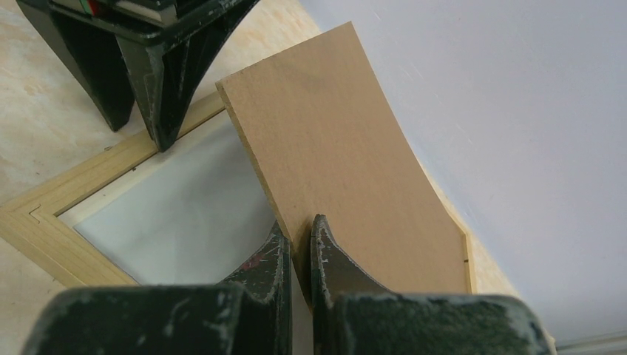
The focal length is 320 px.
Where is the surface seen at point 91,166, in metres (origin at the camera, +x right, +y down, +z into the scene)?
(-0.126, -0.007, 0.180)

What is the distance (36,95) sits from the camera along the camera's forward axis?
186 mm

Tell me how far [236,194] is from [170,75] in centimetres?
10.1

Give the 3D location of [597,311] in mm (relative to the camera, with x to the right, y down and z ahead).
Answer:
(536, 250, 598)

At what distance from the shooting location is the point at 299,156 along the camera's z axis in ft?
0.54

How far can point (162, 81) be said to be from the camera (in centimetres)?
15.9

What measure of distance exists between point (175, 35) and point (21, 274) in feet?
0.42

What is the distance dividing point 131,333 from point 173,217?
0.18 m

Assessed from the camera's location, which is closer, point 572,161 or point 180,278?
point 180,278

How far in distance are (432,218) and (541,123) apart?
27.6 centimetres

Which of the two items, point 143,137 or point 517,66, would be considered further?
point 517,66

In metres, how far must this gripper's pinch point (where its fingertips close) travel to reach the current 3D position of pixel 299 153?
0.04

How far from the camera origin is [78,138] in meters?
0.19

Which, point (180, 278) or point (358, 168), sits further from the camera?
point (358, 168)

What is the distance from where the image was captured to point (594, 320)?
0.61m

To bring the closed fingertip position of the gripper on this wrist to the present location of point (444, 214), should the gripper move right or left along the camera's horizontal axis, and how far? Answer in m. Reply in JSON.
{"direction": "right", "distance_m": 0.212}

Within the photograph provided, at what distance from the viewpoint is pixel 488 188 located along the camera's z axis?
594 millimetres

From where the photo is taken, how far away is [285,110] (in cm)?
16.8

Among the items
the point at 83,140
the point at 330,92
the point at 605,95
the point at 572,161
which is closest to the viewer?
the point at 83,140

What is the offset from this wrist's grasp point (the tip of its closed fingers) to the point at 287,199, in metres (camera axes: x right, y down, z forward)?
(-0.008, -0.012, -0.005)

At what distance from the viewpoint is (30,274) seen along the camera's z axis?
0.475 ft

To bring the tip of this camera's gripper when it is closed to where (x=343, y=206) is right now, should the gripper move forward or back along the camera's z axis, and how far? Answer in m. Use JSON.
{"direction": "forward", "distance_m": 0.050}

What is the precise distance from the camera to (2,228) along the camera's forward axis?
146 mm

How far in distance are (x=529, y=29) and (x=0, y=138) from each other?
62.2 cm

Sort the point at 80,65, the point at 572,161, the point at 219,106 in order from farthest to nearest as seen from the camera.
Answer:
the point at 572,161 > the point at 219,106 > the point at 80,65

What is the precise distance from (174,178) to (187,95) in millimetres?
58

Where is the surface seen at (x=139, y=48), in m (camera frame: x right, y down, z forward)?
(-0.078, -0.059, 0.142)
